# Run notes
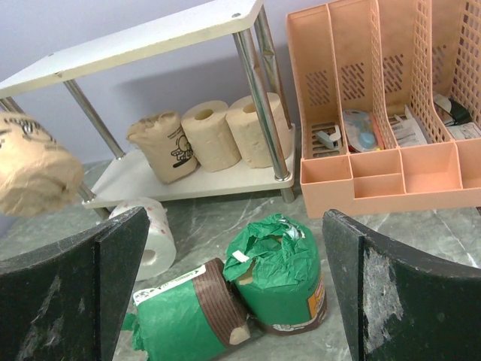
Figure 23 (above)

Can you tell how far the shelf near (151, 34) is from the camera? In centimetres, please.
~46.1 centimeters.
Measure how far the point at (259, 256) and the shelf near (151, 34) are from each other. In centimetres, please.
~37.5 centimeters.
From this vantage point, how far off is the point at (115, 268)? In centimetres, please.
~10.9 centimeters.
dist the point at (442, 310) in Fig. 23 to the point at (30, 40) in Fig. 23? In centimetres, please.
~98.9 centimeters.
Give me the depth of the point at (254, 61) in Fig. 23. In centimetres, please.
~41.3 centimeters.
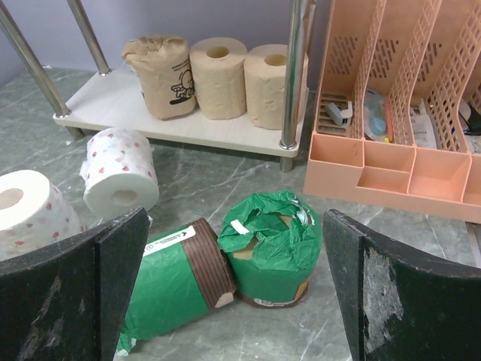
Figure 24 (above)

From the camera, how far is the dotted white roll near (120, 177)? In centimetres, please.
~43.8 centimeters.
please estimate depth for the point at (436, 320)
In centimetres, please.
~6.6 centimeters.
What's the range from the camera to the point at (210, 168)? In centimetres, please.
~57.5 centimeters.
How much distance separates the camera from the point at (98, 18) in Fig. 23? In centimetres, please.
~68.9 centimeters.
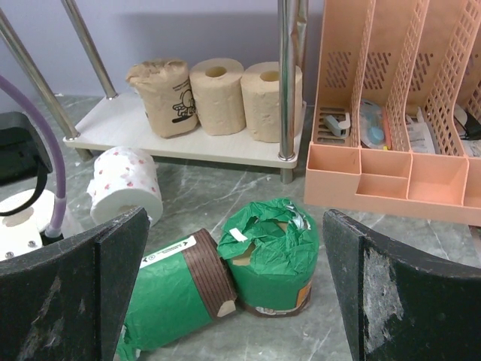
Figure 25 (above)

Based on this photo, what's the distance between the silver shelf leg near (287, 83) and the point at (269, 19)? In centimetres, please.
~30.1 centimeters.
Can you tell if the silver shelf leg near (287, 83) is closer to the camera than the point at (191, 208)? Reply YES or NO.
YES.
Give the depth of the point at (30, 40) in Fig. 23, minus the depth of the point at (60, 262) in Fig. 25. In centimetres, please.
67.5 centimeters.
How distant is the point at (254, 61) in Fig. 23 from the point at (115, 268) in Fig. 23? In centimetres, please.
~36.7 centimeters.
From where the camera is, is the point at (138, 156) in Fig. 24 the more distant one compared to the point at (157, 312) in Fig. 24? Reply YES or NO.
YES.
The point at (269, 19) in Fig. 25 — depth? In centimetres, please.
~63.7 centimeters.
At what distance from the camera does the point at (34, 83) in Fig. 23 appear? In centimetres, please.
~47.7 centimeters.
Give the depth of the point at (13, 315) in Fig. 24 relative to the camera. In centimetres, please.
~6.1 centimeters.
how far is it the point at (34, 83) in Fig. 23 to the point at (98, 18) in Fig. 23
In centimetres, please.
~30.7 centimeters.
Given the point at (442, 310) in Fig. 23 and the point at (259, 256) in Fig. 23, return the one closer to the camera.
The point at (442, 310) in Fig. 23.
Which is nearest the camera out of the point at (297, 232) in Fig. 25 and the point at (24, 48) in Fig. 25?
The point at (297, 232) in Fig. 25.
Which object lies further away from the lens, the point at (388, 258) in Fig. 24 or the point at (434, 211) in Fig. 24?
The point at (434, 211) in Fig. 24.
